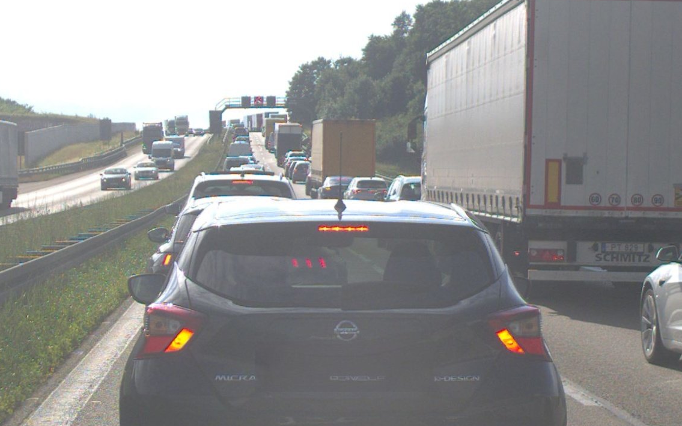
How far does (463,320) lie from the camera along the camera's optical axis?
7.46 metres

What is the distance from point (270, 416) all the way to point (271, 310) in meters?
0.39

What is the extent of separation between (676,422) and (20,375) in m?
4.77

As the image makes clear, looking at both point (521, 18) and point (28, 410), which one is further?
point (521, 18)

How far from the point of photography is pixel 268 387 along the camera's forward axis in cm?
742

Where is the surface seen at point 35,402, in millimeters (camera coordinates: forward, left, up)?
(14271, 2127, -1310)

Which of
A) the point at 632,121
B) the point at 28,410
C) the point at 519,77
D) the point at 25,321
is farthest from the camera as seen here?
the point at 519,77

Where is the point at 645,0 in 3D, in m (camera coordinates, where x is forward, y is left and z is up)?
(25.19, -3.70, 2.57)

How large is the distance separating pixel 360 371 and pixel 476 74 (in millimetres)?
25669

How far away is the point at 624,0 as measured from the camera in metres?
25.2

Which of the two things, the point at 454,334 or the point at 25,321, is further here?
the point at 25,321

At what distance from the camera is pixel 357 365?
7.50 metres

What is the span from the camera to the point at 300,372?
24.1ft

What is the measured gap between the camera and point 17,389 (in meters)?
14.2

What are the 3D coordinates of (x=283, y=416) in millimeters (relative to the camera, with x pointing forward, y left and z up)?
(7441, 207, -731)

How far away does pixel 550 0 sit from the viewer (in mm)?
24710

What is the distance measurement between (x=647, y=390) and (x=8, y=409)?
515 centimetres

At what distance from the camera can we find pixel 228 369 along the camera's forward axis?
7.51 metres

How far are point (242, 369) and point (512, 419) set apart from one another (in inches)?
39.3

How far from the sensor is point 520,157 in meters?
27.3

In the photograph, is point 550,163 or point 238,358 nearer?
point 238,358

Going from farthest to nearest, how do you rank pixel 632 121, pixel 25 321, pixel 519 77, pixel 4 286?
1. pixel 519 77
2. pixel 632 121
3. pixel 4 286
4. pixel 25 321

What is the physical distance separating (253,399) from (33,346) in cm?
861
